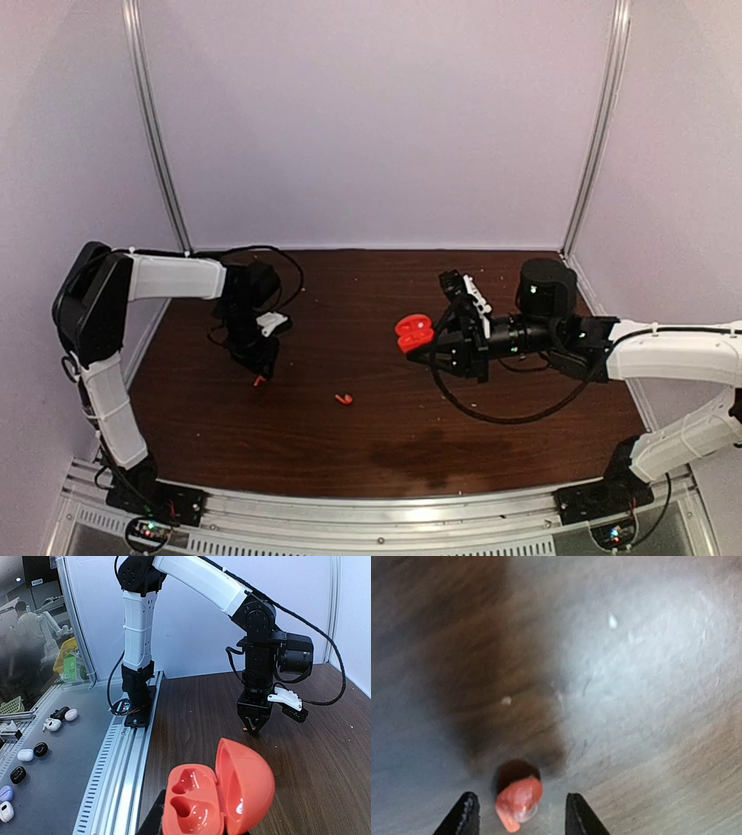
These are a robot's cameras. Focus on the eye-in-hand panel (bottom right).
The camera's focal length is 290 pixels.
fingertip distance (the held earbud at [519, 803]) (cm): 0.5
